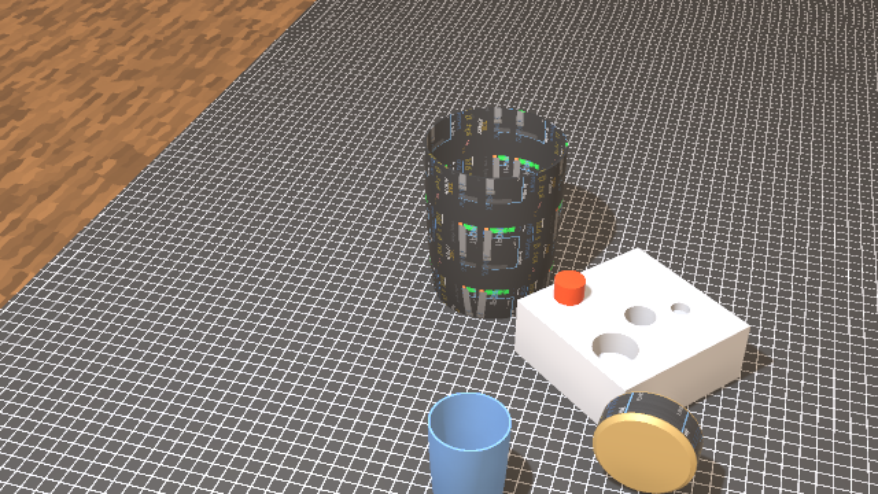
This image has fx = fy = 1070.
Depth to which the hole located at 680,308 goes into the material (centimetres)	0.9 cm
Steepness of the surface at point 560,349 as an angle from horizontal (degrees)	90 deg
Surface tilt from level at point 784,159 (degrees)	0 deg
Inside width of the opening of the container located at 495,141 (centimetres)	13.3 cm
